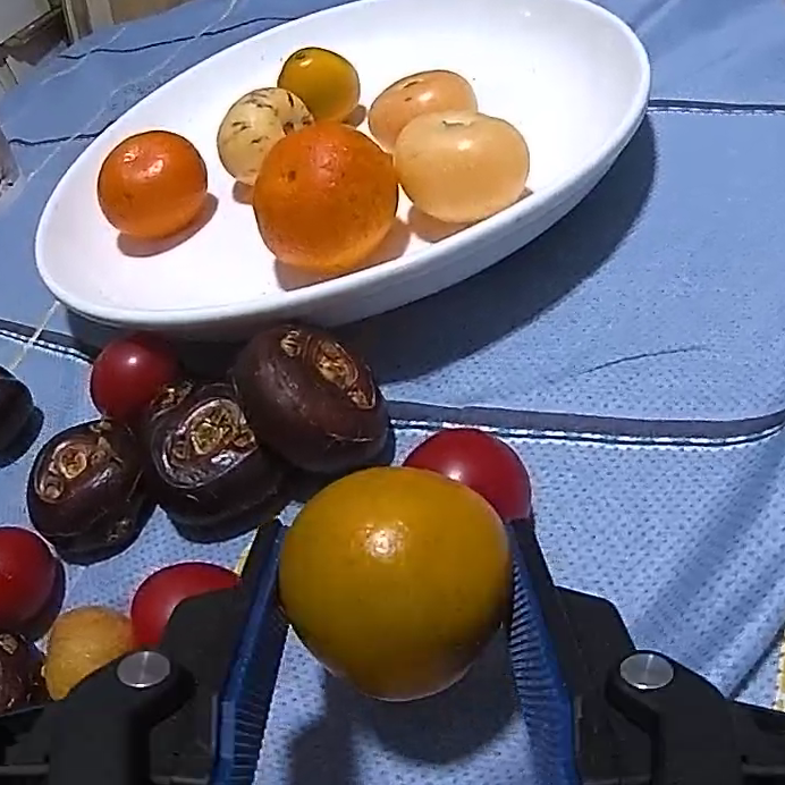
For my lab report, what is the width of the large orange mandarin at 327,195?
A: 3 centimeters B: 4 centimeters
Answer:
B
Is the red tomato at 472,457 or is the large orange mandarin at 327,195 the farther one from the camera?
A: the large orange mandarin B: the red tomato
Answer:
A
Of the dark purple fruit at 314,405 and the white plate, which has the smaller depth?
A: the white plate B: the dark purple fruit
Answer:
B
